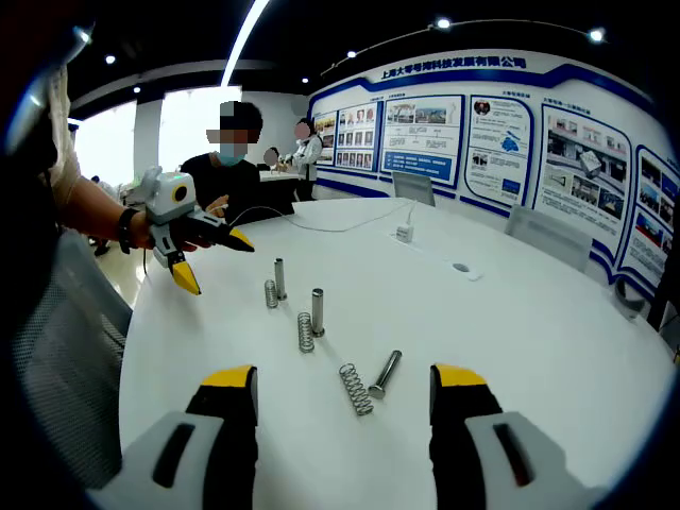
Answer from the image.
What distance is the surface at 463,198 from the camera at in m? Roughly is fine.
2.0 meters

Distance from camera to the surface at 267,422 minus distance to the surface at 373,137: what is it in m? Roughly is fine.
-2.7 meters

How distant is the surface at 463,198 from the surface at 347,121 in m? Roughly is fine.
2.4 meters

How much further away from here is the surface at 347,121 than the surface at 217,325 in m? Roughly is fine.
2.9 meters

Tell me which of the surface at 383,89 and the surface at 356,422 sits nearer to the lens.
the surface at 356,422

